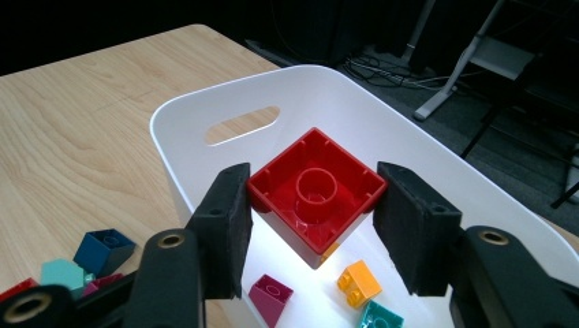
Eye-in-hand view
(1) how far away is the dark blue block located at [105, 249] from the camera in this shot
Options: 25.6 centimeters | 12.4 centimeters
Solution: 25.6 centimeters
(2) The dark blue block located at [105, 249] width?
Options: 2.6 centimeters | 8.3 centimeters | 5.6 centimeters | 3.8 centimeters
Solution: 3.8 centimeters
